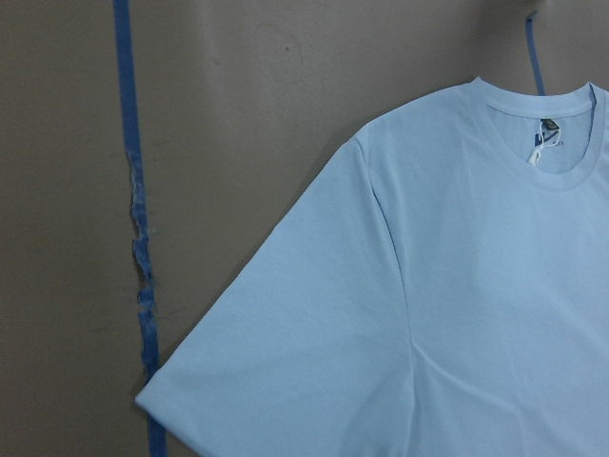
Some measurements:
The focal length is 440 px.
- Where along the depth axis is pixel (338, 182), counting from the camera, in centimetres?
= 34.3
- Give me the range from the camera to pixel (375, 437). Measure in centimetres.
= 31.5
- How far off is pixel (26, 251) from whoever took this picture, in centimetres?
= 25.9
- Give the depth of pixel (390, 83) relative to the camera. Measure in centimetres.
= 38.4
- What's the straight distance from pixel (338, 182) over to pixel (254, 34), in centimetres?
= 13.1
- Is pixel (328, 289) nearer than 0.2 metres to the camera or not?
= no
